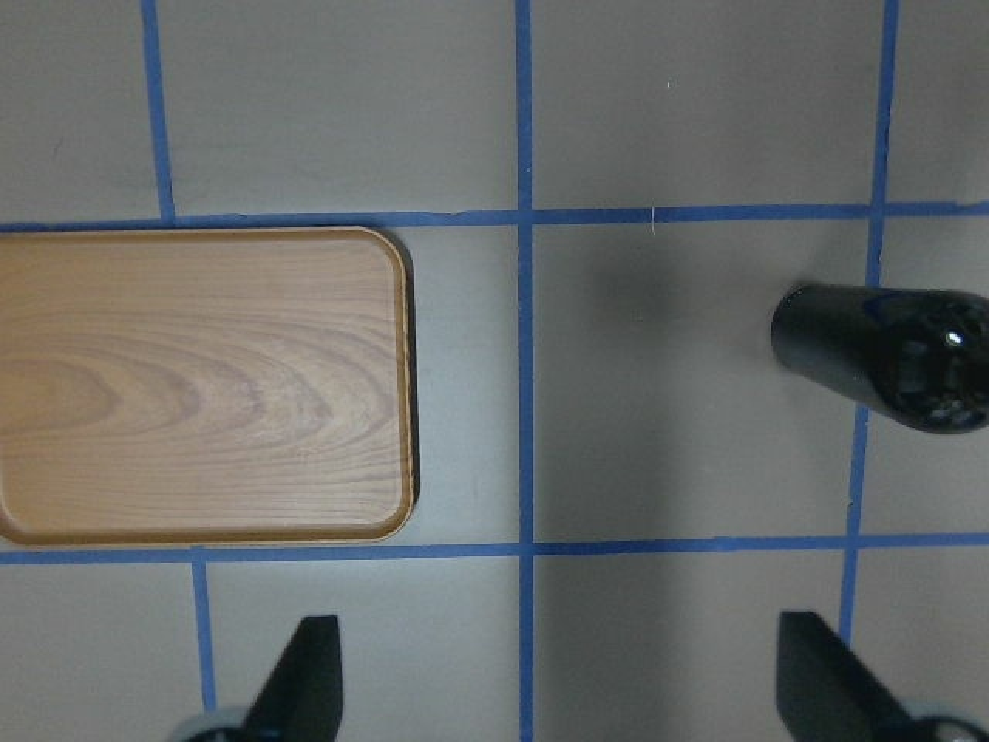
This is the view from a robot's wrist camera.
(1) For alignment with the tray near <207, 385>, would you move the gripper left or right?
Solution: left
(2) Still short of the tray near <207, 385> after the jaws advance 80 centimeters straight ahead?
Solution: no
